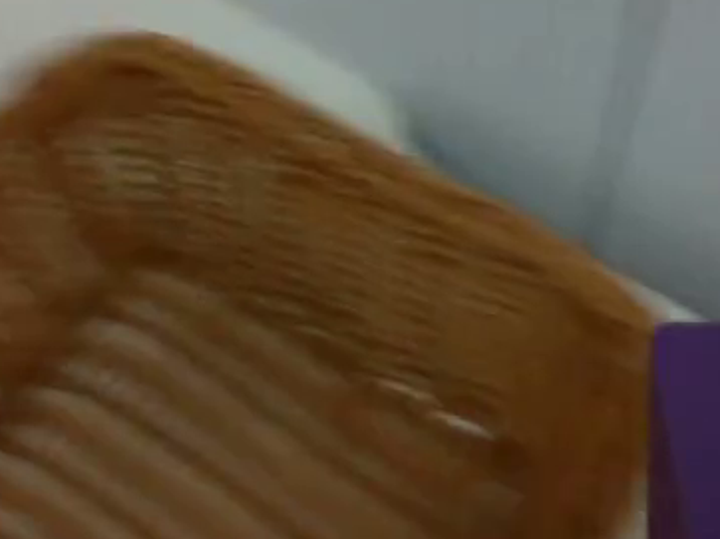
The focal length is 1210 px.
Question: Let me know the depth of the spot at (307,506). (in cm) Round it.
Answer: The depth is 52 centimeters.

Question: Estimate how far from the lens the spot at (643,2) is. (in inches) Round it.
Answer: Roughly 21 inches.

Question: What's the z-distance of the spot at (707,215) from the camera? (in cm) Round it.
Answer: The camera is 61 centimeters from the spot at (707,215).

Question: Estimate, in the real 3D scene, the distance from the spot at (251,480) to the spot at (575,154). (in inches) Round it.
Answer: Looks like 10 inches.

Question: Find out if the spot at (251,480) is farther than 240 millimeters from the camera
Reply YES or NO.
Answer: YES

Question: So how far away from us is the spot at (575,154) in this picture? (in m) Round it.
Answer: The spot at (575,154) sits about 0.64 meters away.

